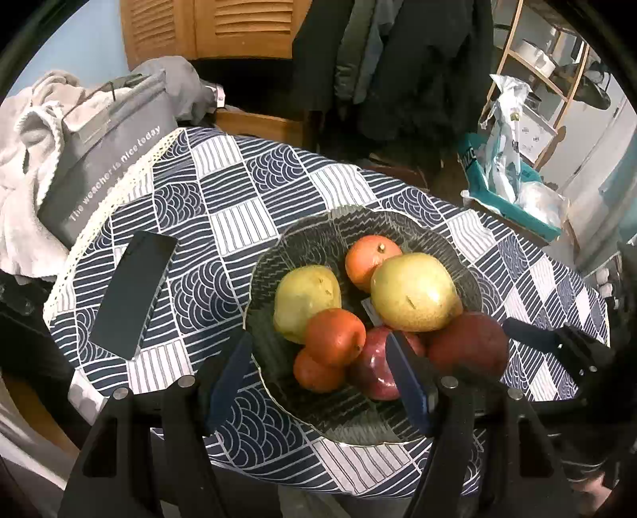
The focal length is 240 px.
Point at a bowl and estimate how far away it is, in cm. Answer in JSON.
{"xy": [343, 416], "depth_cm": 20.1}
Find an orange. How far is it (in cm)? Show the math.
Location: (370, 250)
Opposite edges: (351, 280), (387, 237)
Span in pixels = √((387 - 351)² + (280 - 237)²) = 56 px
True span ≈ 5.8 cm
Distance = focal length × true span / span in pixels = 240 × 5.8 / 56 = 24.9 cm
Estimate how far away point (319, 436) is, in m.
0.19
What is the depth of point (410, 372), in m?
0.08
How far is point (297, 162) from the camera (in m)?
0.32
